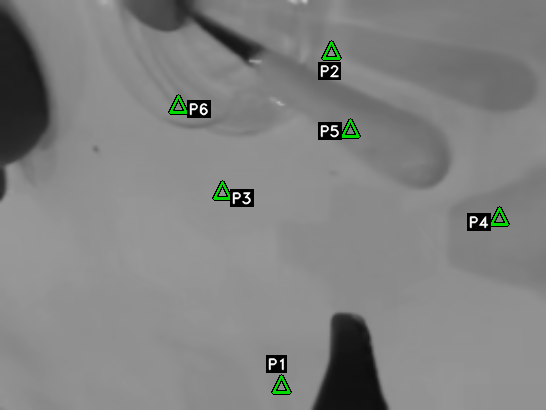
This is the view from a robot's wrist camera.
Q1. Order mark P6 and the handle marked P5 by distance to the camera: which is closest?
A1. the handle marked P5

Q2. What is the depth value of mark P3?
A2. roughly 224 mm

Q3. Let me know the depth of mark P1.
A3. roughly 259 mm

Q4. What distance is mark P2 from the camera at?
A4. roughly 159 mm

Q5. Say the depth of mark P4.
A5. roughly 149 mm

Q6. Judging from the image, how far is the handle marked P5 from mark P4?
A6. roughly 52 mm

